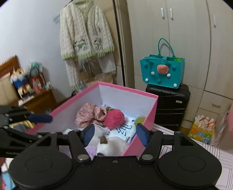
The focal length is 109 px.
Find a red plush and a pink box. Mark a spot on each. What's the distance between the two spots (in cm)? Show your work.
Red plush: pixel (114, 119), depth ≈ 27.1 cm
Pink box: pixel (129, 90), depth ≈ 29.2 cm
Gap across the image ≈ 8.5 cm
Depth gap = 29.2 - 27.1 = 2.1 cm
Straight-line distance = √(gap across the image² + depth gap²) = √(8.5² + 2.1²) = 8.8 cm
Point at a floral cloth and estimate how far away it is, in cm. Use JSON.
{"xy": [90, 114], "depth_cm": 28.8}
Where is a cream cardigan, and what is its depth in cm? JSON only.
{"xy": [86, 38], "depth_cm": 86.2}
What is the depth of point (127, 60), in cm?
114.3
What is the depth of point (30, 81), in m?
1.000
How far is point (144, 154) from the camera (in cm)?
5.8
